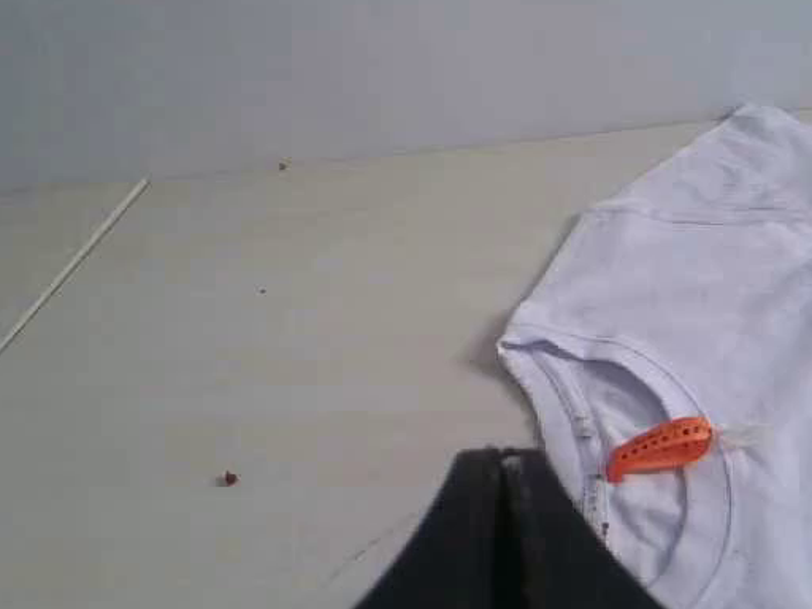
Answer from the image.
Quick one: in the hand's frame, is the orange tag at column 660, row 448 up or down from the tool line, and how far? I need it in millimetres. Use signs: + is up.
-111
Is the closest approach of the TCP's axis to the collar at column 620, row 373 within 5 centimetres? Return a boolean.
false
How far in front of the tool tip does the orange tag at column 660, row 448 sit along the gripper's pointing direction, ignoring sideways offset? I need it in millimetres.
199
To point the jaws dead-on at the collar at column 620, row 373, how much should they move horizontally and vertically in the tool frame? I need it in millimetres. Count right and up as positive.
(+66, -107)
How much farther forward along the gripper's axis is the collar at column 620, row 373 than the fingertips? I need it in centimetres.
26.7
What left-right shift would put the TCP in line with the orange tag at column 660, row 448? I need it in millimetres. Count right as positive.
+73
